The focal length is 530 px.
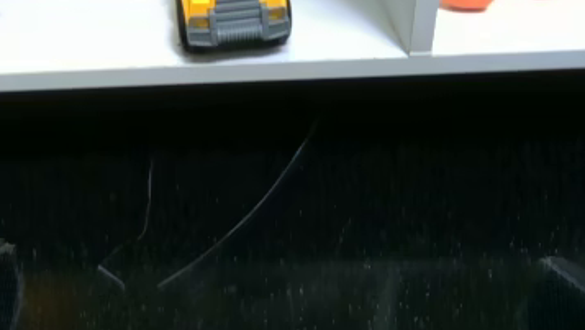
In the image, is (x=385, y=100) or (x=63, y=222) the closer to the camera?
(x=63, y=222)

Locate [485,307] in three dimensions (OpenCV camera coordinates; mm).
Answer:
(96, 71, 284)

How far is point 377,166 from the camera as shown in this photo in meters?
0.37

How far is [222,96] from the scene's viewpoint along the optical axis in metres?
0.45

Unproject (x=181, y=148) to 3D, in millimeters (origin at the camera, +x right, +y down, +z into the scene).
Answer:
(-84, -13, 392)

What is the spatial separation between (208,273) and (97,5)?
0.680 ft

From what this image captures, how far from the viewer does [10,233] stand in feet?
1.05

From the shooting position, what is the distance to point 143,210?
33.8 centimetres

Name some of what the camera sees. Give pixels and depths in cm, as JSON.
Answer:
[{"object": "black mat", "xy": [272, 252], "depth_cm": 31.2}, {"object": "shelf", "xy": [61, 45], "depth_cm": 31.4}]

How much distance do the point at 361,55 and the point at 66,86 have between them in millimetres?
172

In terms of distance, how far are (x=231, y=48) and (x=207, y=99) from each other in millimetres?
148

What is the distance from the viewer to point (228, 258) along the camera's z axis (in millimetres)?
308

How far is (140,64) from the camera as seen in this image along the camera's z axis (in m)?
0.29

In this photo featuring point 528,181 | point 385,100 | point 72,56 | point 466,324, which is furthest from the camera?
point 385,100

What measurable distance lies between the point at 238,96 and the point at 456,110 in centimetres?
17.7

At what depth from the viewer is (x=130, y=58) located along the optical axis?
0.30m

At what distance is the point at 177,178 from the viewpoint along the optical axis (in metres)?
0.36

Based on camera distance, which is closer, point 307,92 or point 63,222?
point 63,222
